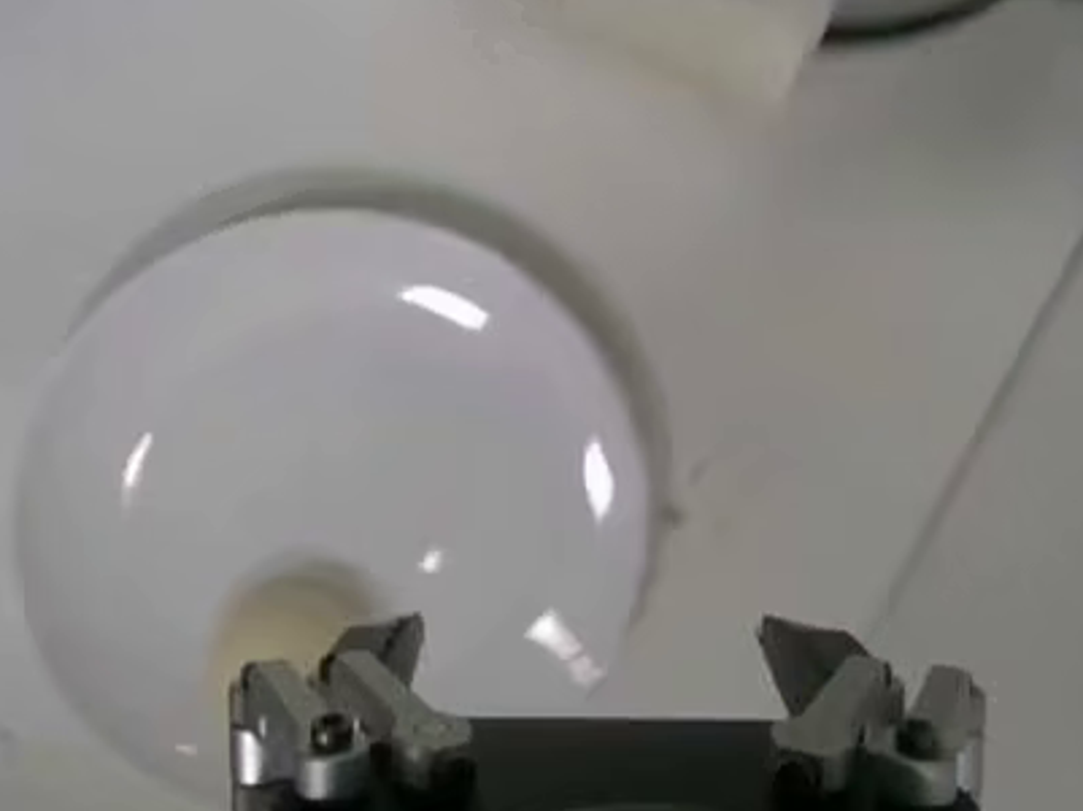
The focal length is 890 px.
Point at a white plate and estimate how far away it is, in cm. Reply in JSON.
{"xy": [336, 406], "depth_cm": 44.5}
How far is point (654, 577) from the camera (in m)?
0.494
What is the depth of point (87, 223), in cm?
41.3
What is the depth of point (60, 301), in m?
0.416
